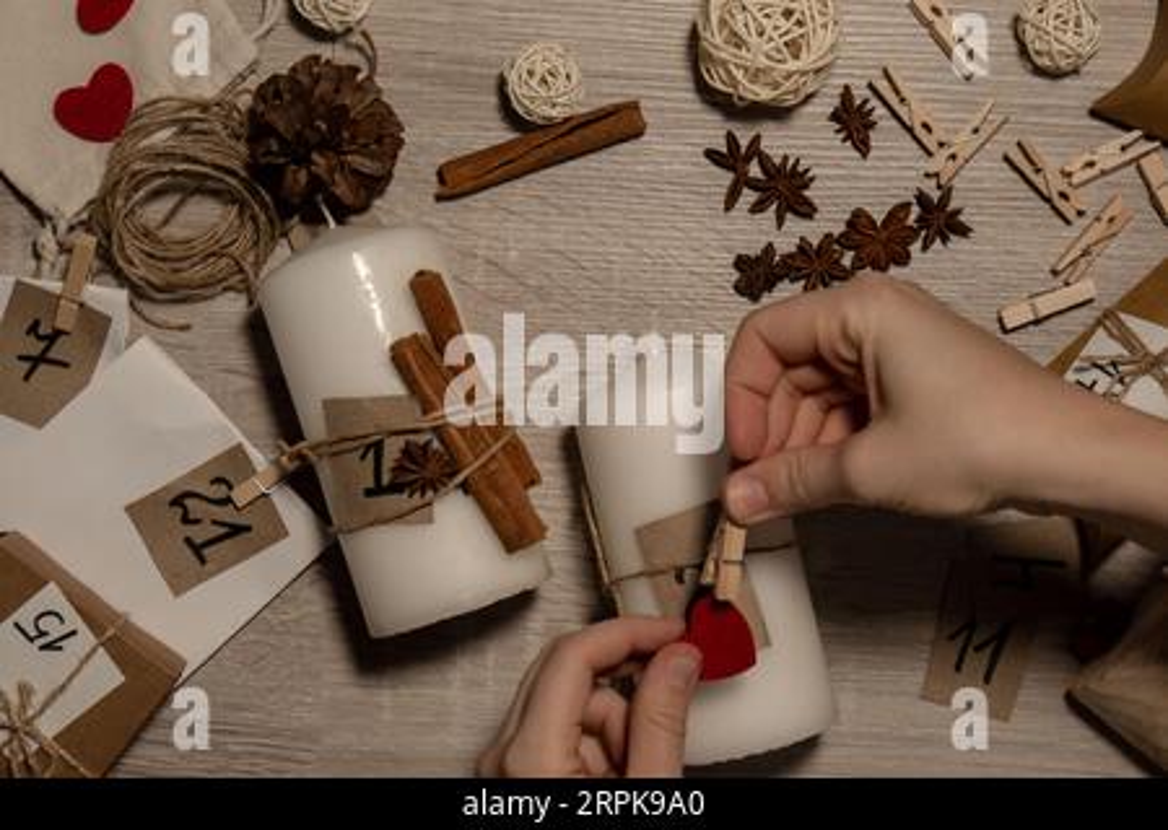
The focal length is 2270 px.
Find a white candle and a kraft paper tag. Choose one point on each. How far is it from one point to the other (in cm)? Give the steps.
White candle: at (777, 579), depth ≈ 80.4 cm
Kraft paper tag: at (997, 610), depth ≈ 85.8 cm
Difference across the image ≈ 8.9 cm
Depth difference = 85.8 - 80.4 = 5.4 cm
Distance = sqrt(difference across the image^2 + depth difference^2) = sqrt(8.9^2 + 5.4^2) = 10.4 cm
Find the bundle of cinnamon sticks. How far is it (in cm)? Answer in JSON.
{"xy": [473, 437], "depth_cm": 79.5}
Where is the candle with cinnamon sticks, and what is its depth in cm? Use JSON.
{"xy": [359, 364], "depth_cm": 79.4}
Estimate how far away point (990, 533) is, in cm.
85.8
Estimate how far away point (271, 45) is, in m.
0.858
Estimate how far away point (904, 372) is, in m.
0.740
